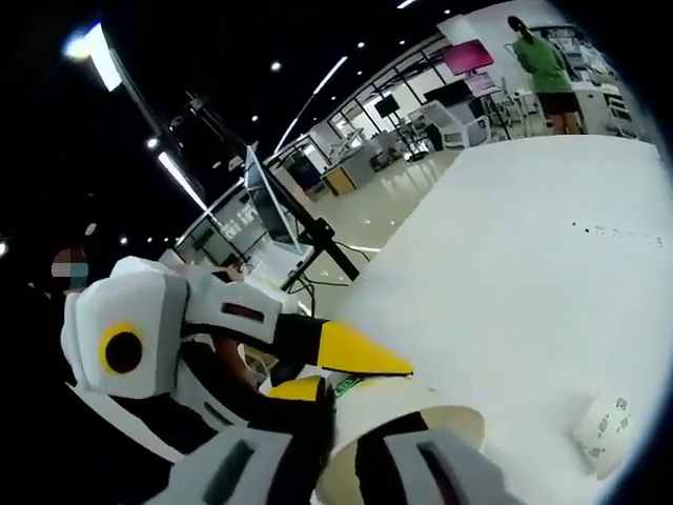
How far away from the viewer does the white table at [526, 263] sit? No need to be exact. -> Approx. 0.3 metres.
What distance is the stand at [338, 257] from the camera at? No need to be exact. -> Approx. 0.6 metres.
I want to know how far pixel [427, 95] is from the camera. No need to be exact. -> Approx. 2.8 metres.
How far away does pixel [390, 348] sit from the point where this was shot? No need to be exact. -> Approx. 0.3 metres.
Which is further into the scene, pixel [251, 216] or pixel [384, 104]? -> Pixel [251, 216].
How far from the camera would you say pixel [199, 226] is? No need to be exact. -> Approx. 4.8 metres.
